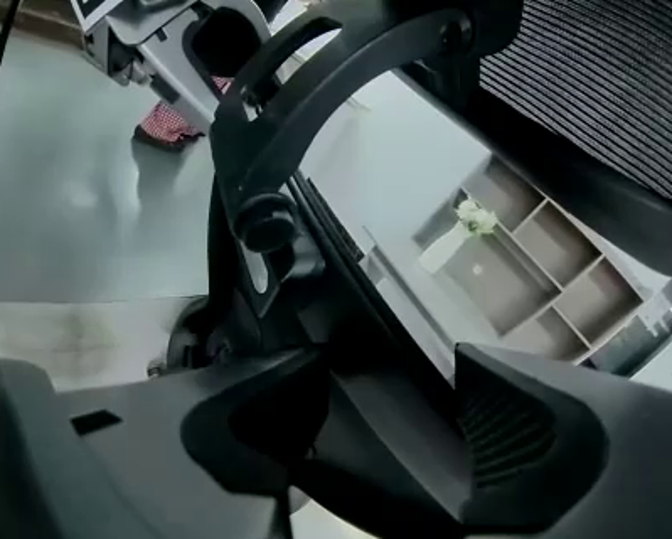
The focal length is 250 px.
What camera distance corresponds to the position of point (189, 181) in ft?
3.964

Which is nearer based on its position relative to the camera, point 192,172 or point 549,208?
point 549,208

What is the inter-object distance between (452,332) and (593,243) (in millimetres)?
649

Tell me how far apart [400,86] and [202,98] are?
1376 millimetres

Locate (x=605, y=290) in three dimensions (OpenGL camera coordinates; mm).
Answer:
(1038, -136, -675)

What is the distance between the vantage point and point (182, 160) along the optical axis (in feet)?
4.136

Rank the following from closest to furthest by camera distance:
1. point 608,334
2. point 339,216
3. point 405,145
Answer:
point 608,334, point 405,145, point 339,216

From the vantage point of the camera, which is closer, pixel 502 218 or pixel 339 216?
pixel 502 218

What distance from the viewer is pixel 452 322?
81.4 centimetres

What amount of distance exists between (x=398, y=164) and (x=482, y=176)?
16.91 inches

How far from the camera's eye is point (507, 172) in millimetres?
881

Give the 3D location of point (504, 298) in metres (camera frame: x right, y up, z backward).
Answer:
(0.723, -0.153, -0.969)

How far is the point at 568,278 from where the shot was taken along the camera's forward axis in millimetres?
753

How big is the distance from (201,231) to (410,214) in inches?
37.65

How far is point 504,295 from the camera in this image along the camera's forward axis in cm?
97.0

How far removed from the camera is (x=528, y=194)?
2.727 ft

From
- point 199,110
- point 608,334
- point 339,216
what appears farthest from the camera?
point 339,216

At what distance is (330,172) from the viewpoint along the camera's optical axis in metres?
1.515

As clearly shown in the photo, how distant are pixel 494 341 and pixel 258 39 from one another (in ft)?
3.738

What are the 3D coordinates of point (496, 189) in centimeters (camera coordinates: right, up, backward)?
(69.4, 33.7, -93.0)

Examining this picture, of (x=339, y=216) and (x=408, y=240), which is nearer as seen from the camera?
(x=408, y=240)

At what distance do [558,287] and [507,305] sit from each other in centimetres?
23.4

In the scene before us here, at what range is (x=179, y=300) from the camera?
83.4cm
